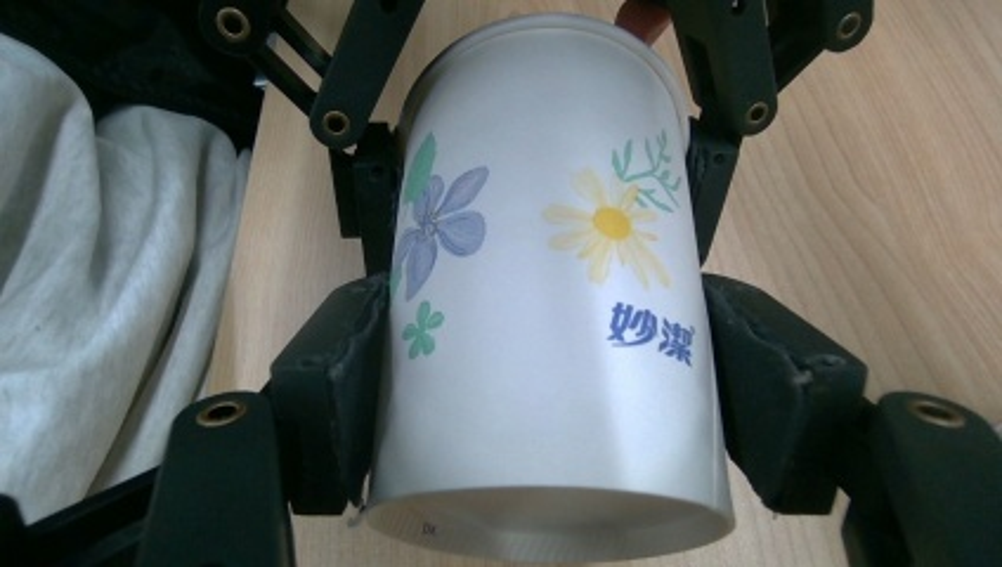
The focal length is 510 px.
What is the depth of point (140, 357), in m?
0.17
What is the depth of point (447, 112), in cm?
8.8
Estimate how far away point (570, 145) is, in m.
0.08
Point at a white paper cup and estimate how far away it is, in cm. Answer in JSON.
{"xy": [551, 442], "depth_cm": 6.1}
